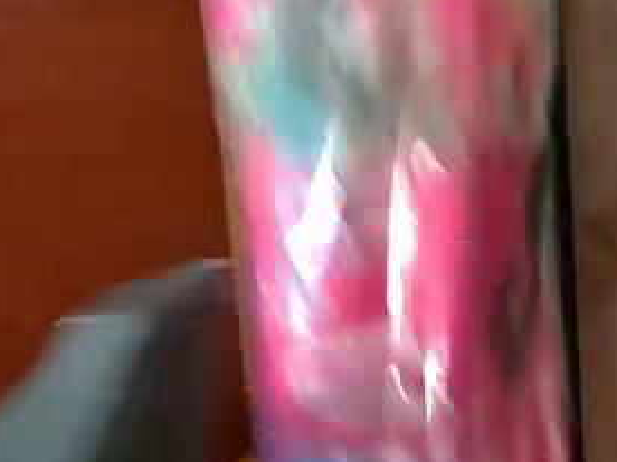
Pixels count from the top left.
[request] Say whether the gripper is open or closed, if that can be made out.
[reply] The image is too blurry and shows too little of the gripper to tell whether it is open or closed.
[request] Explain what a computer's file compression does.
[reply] It reduces the amount of storage space that a file takes up.
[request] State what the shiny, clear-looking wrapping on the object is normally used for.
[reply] It is normally used to cover and protect what is inside.
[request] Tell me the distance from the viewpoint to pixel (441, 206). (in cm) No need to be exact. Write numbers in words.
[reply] Nine centimetres
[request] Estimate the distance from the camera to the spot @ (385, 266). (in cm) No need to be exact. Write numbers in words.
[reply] Nine centimetres
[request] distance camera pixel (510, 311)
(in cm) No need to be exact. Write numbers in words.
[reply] Ten centimetres
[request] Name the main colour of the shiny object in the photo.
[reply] Bright pink
